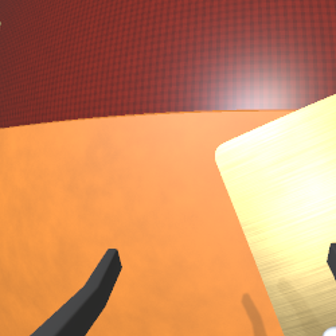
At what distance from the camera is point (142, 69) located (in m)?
1.332

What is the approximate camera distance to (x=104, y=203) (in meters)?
0.334

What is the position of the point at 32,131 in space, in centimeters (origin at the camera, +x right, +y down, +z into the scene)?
(-20.3, -5.4, 39.8)

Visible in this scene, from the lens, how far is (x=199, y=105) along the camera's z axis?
3.934 ft

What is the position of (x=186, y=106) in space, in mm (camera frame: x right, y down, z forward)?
(76, -265, 1228)

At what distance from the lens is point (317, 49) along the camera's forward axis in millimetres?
965

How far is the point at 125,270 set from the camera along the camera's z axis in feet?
1.061

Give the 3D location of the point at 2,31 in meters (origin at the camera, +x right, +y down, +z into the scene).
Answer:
(-1.458, -1.131, 1.997)

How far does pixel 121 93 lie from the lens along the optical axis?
1385 millimetres

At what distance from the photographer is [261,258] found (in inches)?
9.82

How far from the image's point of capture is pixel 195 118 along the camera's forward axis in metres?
0.280

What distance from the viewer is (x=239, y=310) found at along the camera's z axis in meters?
0.262
